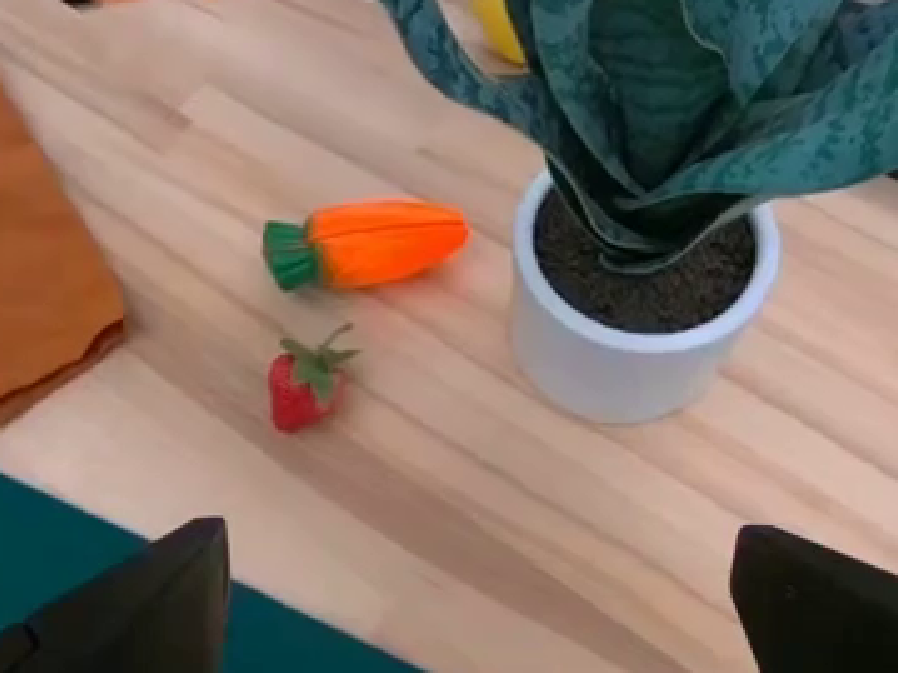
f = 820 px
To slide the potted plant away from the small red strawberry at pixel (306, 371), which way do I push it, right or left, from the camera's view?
right
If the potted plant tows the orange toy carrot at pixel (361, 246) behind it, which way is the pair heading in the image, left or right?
right
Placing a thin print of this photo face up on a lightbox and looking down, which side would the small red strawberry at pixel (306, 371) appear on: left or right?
left
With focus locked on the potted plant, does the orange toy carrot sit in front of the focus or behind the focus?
behind the focus
